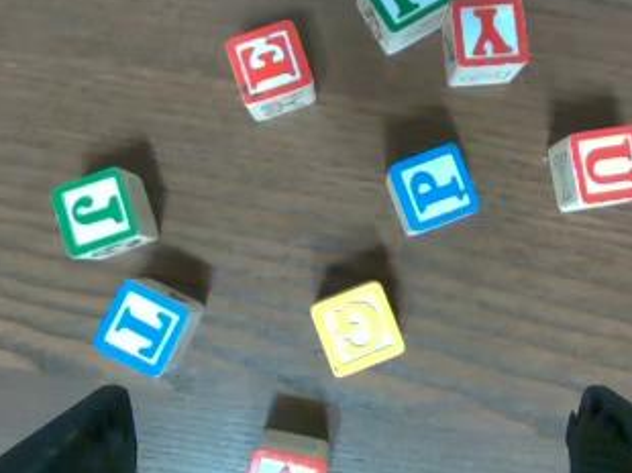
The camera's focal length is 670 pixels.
**Does the blue-framed cube near (431,182) measure less than 4.4 cm from side to side?**
yes

**Estimate the yellow cube near (353,319)'s real width, not how big it looks in the image. Round it.**
My estimate is 3 cm.

**what is distance of the red-framed cube near (268,56) to the camera
Round it.**
28 cm from the camera.

**What is the distance between the camera and the blue-framed cube near (431,182)? Round it.**
27 cm or so.

